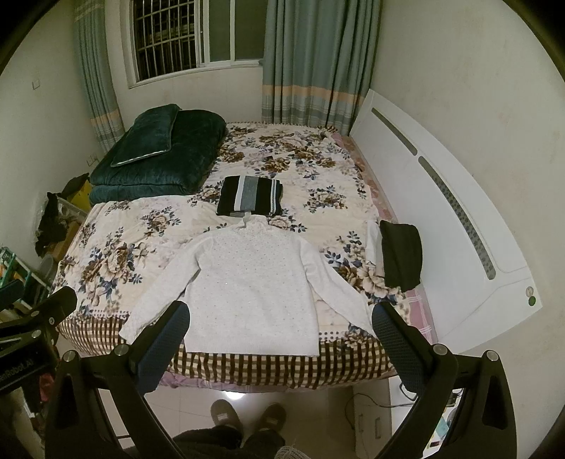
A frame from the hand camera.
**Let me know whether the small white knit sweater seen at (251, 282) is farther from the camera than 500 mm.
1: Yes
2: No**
1

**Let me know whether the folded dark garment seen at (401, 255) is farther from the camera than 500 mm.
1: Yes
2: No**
1

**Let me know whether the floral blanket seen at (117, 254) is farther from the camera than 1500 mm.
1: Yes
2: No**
2

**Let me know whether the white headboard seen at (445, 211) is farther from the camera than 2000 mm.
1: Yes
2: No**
2

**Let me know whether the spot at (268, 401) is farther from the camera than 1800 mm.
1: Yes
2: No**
2

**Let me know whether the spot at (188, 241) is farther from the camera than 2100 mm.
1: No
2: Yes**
1

